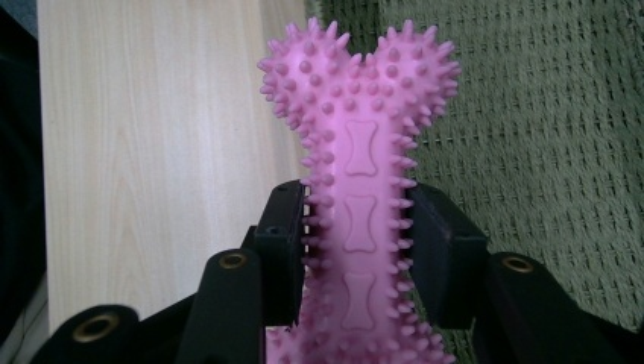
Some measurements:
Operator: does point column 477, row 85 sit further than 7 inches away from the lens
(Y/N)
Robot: Y.
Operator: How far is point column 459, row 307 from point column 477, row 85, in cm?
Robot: ~24.7 centimetres.
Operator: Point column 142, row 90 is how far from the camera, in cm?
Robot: ~28.7 centimetres.
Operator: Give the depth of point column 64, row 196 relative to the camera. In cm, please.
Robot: ~27.8 centimetres.
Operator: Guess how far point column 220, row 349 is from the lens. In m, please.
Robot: ~0.045 metres.
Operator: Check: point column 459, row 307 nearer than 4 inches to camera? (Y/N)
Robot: Y.
